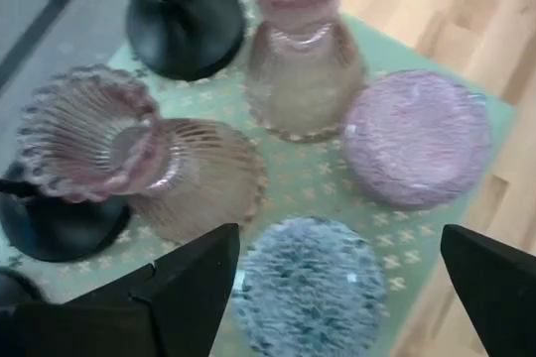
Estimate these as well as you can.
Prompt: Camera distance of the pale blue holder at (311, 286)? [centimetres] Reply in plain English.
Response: The depth of the pale blue holder at (311, 286) is 12.6 centimetres.

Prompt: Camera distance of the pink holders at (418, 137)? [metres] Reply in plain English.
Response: Looking through the camera, the pink holders at (418, 137) is about 0.135 metres away.

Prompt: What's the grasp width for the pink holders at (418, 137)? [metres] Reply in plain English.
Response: For the pink holders at (418, 137), the width is 0.062 metres.

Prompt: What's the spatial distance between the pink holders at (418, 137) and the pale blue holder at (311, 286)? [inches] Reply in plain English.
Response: Straight-line distance, the pink holders at (418, 137) to the pale blue holder at (311, 286): 3.0 inches.

